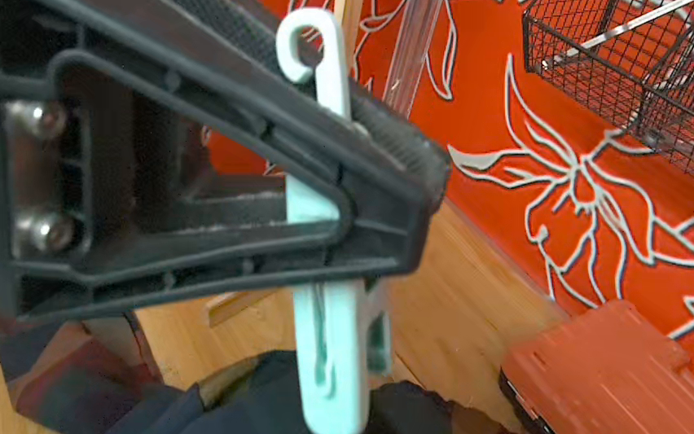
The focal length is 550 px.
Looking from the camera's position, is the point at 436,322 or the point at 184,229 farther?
the point at 436,322

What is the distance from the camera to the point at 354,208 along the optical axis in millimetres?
94

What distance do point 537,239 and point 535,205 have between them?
0.042 m

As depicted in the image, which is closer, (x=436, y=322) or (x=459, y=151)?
(x=436, y=322)

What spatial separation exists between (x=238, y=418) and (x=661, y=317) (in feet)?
1.770

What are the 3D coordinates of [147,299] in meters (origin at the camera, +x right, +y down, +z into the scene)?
(-0.038, 0.014, 0.106)

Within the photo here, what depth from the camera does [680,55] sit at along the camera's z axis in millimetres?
519

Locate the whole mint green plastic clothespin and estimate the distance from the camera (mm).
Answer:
(334, 370), 106 mm

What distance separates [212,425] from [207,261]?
16.1 centimetres

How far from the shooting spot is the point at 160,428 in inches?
10.13

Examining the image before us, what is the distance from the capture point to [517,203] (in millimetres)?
738

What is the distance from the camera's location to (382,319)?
4.74 inches

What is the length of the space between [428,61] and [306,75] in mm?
752

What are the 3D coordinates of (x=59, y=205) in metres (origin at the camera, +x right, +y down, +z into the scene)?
(-0.054, -0.002, 0.103)

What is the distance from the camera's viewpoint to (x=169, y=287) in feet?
0.347

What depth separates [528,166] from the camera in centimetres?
71.1

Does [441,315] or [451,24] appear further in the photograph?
[451,24]

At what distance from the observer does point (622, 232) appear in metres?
0.626
